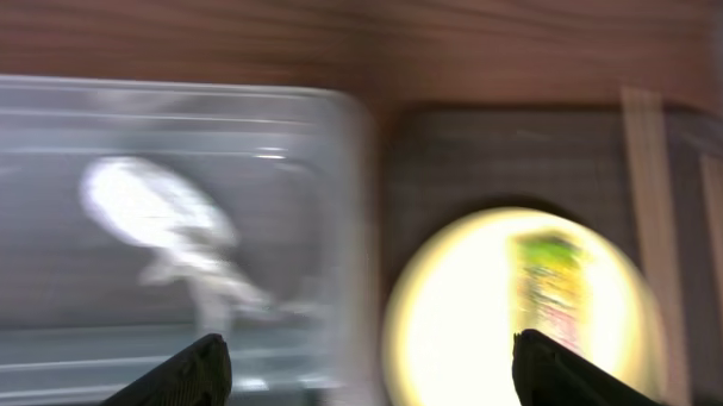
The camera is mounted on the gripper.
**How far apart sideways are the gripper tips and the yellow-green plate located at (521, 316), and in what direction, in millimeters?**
That's 112 mm right.

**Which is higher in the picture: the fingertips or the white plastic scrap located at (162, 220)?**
In the picture, the white plastic scrap located at (162, 220) appears higher than the fingertips.

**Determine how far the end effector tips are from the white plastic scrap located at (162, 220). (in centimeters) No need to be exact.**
About 20 cm straight-line.

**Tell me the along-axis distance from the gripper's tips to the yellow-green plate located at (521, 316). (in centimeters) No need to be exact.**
Around 15 cm to go.

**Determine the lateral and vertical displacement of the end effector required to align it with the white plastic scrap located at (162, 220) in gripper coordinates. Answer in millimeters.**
Move the gripper 129 mm left and 38 mm down.

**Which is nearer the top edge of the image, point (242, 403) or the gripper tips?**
The gripper tips are nearer the top of the image than point (242, 403).

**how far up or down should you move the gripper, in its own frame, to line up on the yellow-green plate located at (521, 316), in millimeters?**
The up/down move of the end effector in its own frame that lines it up with the yellow-green plate located at (521, 316) is 118 mm down.

